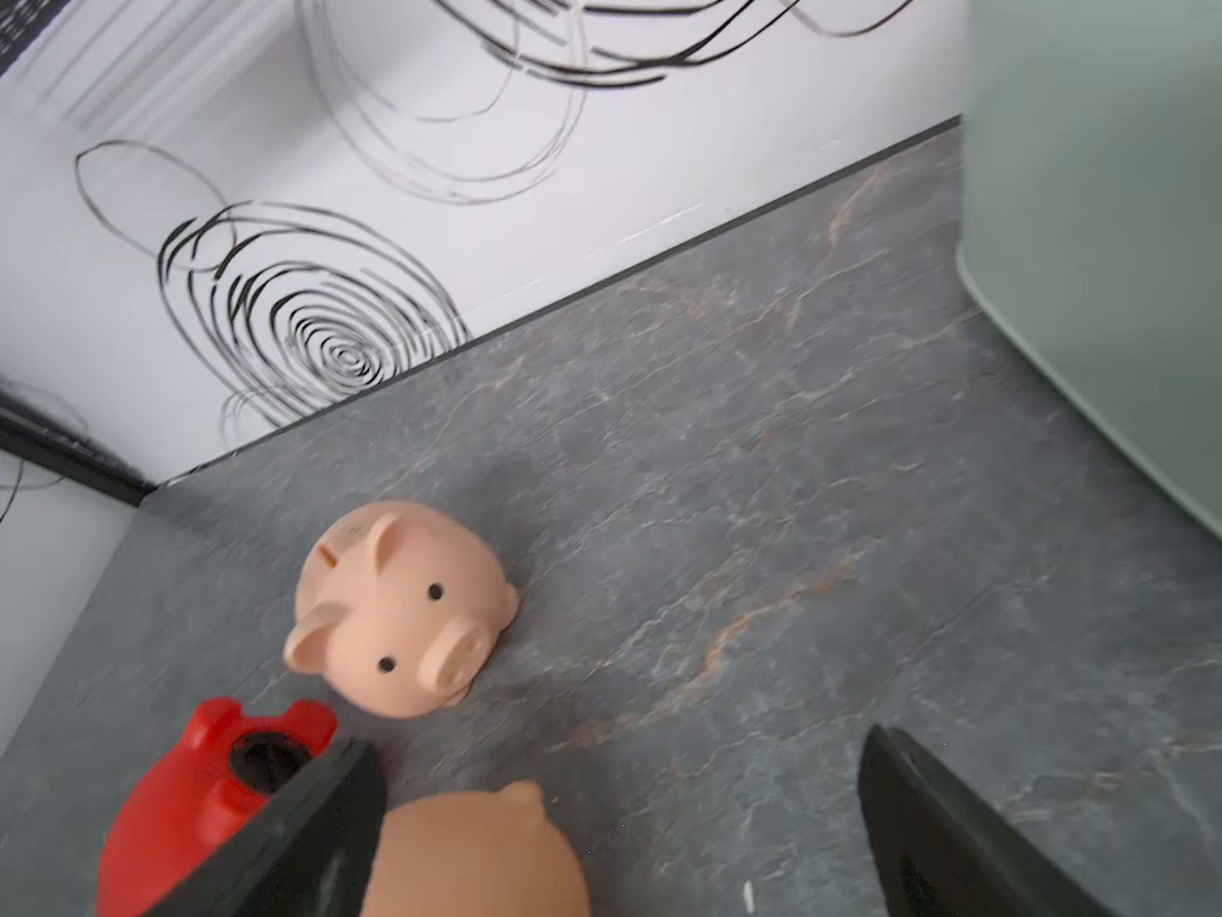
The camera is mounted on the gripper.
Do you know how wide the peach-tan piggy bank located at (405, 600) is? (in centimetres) It's about 10.6 cm across.
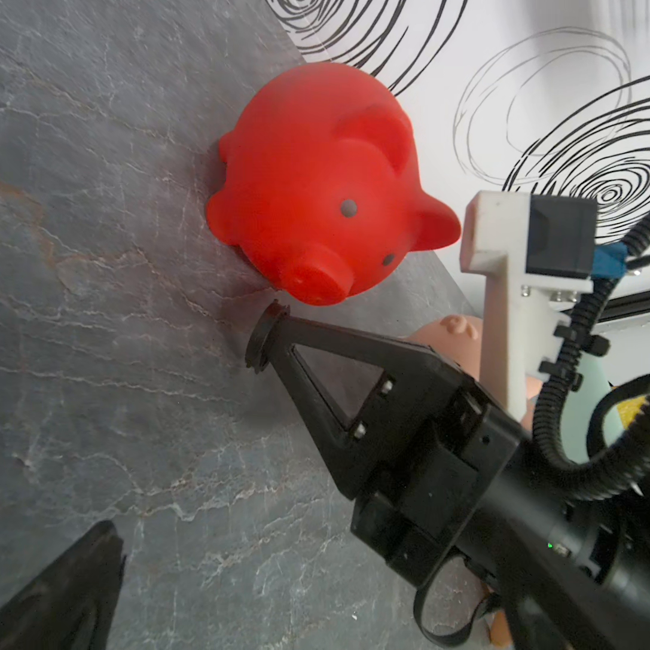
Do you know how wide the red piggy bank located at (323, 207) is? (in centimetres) It's about 10.8 cm across.
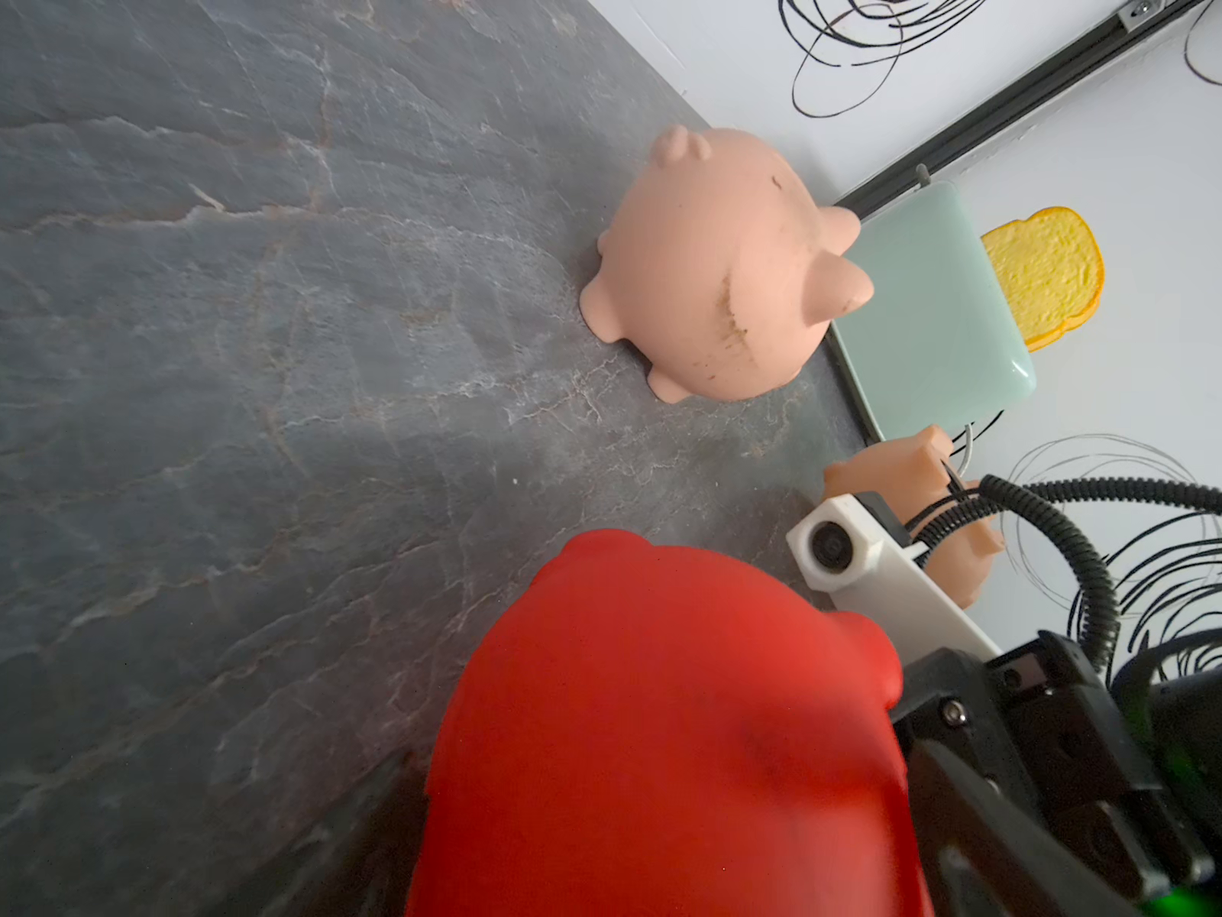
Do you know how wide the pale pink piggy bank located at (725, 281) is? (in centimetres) It's about 10.5 cm across.
